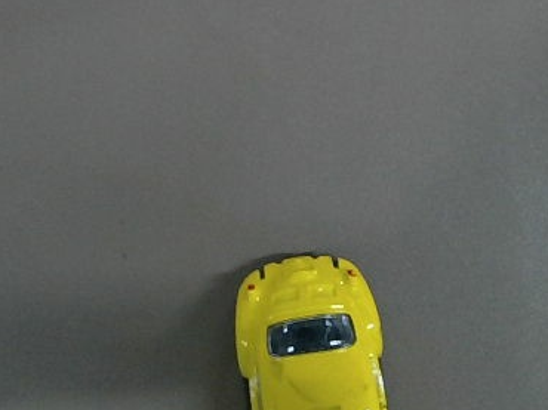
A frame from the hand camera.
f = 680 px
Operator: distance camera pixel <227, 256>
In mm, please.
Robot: 241 mm
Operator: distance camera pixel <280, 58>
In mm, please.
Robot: 239 mm
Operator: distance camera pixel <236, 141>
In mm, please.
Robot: 239 mm
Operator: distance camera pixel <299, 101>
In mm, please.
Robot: 239 mm
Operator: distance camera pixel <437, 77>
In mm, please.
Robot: 240 mm
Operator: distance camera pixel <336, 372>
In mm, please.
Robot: 204 mm
